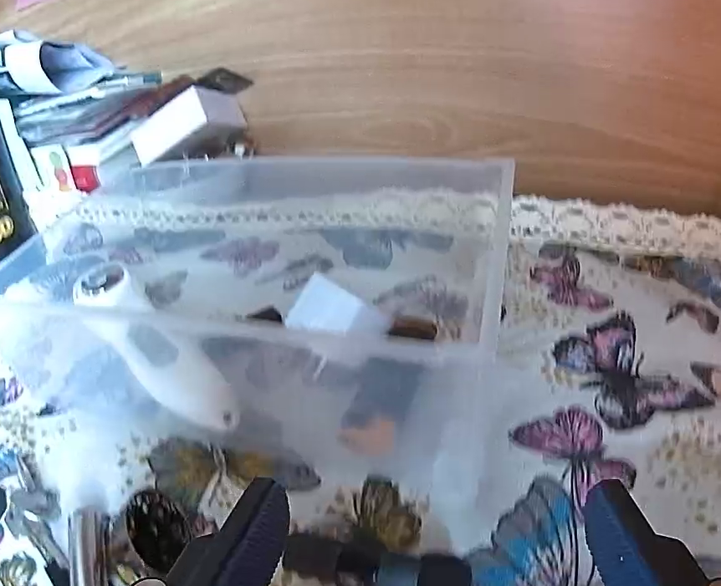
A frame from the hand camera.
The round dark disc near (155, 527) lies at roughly 17.0 centimetres from the camera.
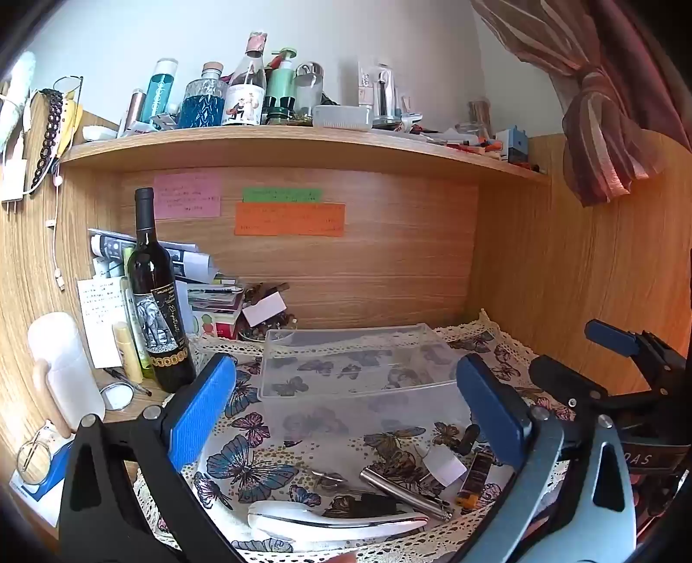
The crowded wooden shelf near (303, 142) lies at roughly 26.6 centimetres from the camera.
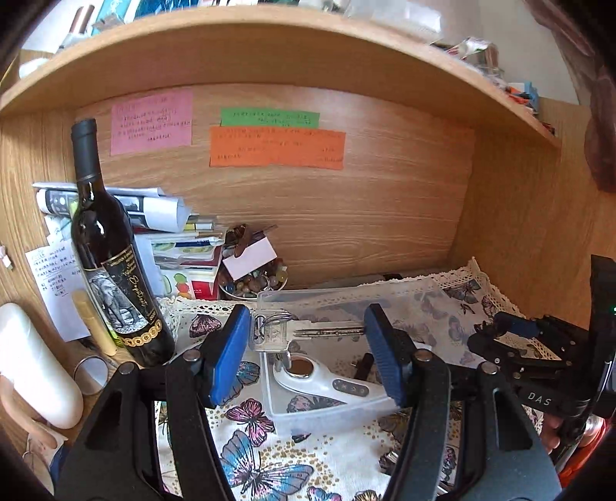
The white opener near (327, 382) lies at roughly 22.1 centimetres from the camera.
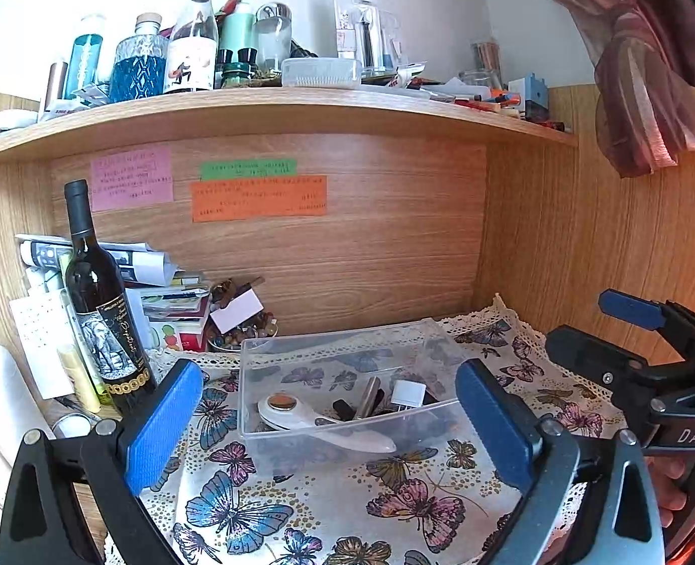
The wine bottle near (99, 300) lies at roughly 23.9 centimetres from the camera.
